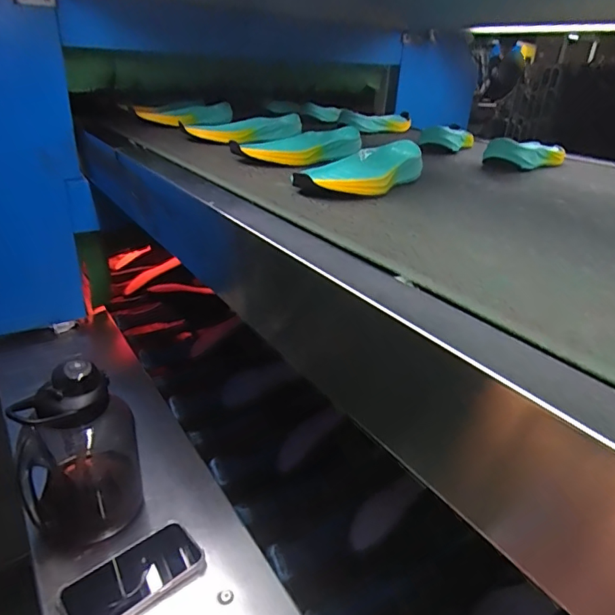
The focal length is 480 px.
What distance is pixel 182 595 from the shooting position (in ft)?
1.826

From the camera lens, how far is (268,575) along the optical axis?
57.9cm

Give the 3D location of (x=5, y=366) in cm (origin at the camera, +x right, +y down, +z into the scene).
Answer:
(-60.9, 11.8, 97.6)

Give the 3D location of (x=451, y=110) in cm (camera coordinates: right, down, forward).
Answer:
(42.6, -58.3, 143.2)

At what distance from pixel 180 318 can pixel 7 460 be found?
527 millimetres

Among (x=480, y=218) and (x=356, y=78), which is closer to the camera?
(x=480, y=218)

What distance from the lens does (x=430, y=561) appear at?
2.091 feet

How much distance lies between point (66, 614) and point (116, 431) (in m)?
0.195

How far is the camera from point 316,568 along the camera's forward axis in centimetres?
64.8

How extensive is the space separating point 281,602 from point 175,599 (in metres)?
0.121

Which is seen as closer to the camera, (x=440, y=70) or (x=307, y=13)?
(x=307, y=13)

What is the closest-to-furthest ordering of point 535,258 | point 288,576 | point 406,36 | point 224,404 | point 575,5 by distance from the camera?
point 535,258 → point 288,576 → point 224,404 → point 406,36 → point 575,5

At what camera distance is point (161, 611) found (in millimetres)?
542

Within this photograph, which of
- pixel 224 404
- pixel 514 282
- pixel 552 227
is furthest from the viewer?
pixel 224 404

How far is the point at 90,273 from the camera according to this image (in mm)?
1275

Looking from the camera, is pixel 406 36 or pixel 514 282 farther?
pixel 406 36

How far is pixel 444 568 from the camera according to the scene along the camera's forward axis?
629mm

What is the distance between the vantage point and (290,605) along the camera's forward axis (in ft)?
1.808

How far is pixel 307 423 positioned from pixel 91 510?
36.6 cm

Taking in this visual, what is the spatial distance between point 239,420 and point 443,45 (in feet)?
3.578

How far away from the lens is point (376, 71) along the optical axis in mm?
1321

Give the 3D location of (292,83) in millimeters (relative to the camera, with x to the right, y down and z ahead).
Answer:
(-36, -553, 1194)

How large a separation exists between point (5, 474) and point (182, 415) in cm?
59.6
